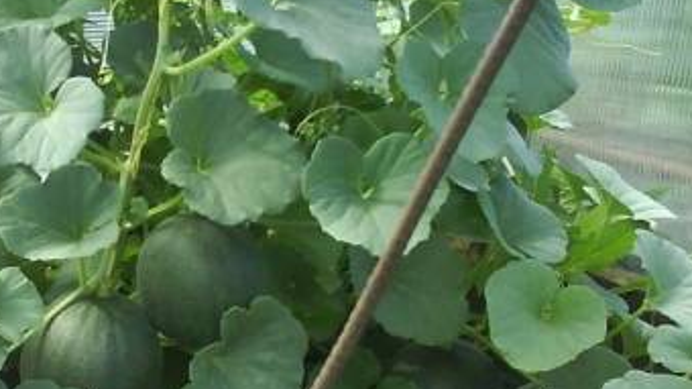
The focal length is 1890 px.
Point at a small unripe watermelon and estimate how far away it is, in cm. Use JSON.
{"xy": [98, 355], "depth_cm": 166.3}
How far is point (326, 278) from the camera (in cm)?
183.7
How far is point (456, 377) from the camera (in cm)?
179.7
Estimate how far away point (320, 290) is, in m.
1.836
